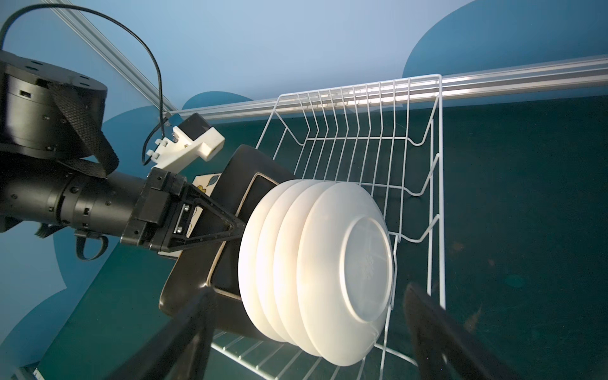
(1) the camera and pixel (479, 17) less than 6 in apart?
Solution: no
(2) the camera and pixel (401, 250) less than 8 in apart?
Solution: no
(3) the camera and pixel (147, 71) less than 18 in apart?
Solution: no
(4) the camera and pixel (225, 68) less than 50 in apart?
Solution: yes
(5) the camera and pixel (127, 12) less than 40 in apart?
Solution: yes
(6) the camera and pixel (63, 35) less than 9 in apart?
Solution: no
